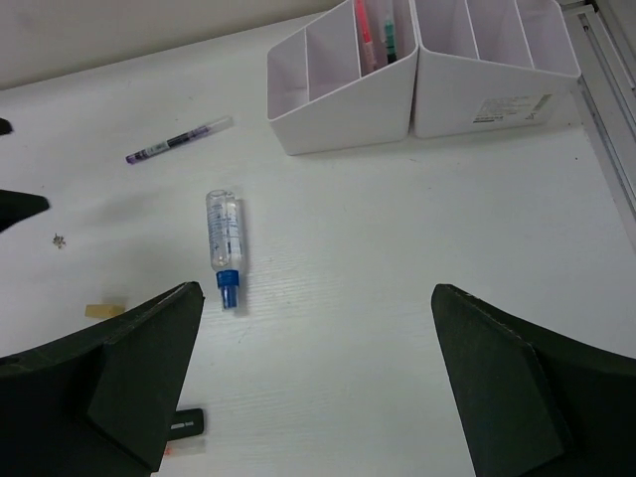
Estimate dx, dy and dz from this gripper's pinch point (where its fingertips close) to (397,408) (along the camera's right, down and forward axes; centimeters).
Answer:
(7.6, 13.6, 20.5)

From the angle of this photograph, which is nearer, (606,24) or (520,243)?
(520,243)

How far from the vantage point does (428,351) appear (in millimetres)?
364

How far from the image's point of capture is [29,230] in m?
0.49

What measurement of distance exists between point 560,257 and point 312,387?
0.878 feet

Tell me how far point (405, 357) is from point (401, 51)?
289 millimetres

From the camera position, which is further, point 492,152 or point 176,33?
point 176,33

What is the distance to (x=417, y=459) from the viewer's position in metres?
0.34

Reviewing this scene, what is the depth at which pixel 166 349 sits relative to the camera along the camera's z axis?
0.12 metres

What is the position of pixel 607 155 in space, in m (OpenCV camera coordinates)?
(0.310, -0.086, 0.409)

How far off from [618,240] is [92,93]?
655mm

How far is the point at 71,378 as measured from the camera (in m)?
0.07

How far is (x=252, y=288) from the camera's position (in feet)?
1.36

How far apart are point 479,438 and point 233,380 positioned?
32.2 cm

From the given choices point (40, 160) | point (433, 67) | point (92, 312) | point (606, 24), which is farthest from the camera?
point (40, 160)

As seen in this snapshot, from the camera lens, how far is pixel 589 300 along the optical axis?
0.35 metres

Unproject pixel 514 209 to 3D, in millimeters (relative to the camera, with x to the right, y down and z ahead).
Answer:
(201, -28, 391)

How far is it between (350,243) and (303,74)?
194 mm

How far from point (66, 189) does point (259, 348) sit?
13.13 inches

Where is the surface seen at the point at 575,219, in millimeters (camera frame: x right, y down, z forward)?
(256, -17, 380)

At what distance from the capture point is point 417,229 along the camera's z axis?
402 millimetres

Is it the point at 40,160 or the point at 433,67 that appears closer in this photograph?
the point at 433,67

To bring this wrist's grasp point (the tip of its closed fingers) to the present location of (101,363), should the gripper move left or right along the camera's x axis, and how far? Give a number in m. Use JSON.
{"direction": "left", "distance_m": 0.046}

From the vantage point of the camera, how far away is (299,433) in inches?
14.27

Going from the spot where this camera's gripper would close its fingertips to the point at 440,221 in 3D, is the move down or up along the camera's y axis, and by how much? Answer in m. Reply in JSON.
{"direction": "up", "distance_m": 0.037}

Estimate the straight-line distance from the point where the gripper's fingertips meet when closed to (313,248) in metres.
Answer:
0.27

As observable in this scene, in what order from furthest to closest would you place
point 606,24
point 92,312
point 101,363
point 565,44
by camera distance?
point 606,24, point 92,312, point 565,44, point 101,363
